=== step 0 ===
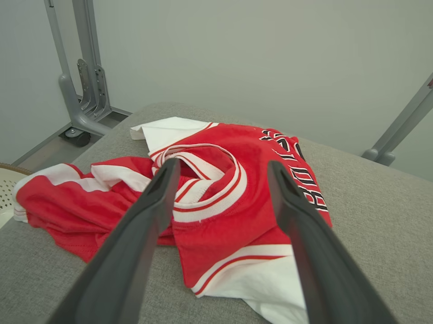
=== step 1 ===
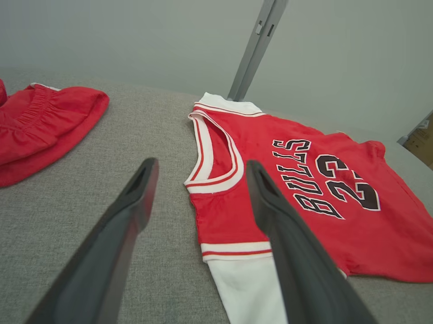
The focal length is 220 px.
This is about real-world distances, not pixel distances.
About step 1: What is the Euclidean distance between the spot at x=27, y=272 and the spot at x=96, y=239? 5.6 inches.
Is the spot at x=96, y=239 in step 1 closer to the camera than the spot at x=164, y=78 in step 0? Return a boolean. True
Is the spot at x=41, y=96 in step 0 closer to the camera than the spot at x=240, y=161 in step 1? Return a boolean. False
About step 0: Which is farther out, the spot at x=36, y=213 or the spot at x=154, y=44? The spot at x=154, y=44.
